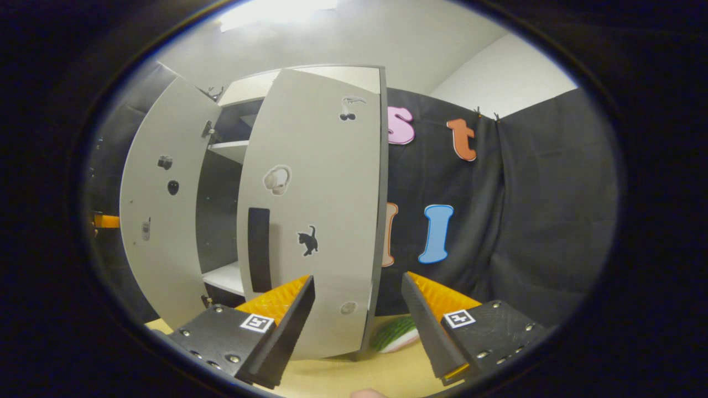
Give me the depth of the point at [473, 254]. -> 769 mm.
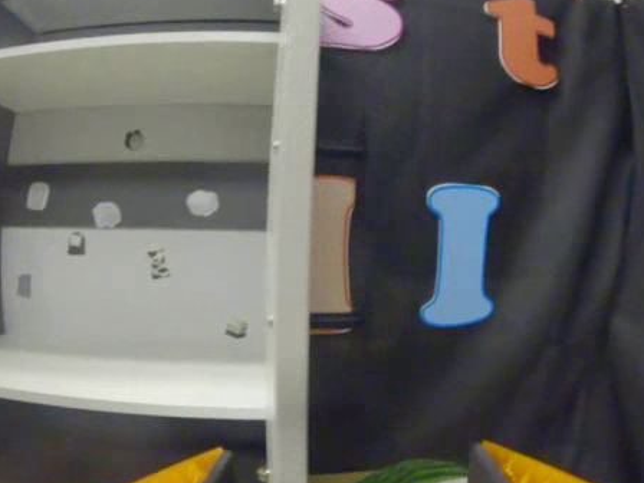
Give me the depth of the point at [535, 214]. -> 923 mm.
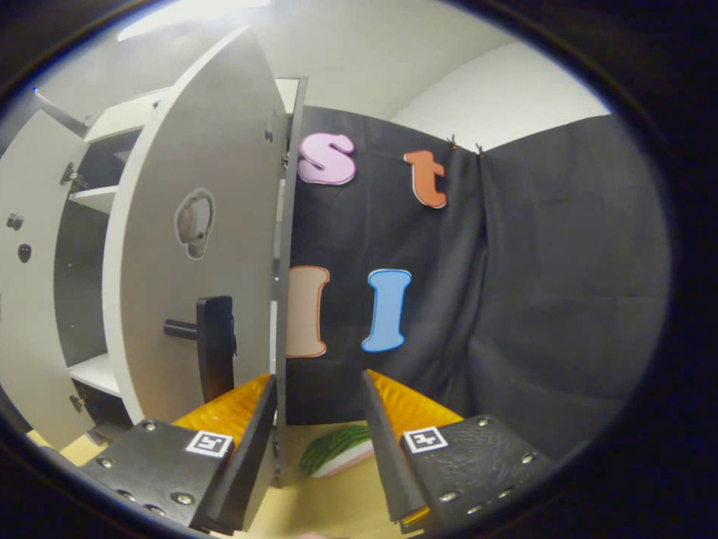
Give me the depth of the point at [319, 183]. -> 707 mm.
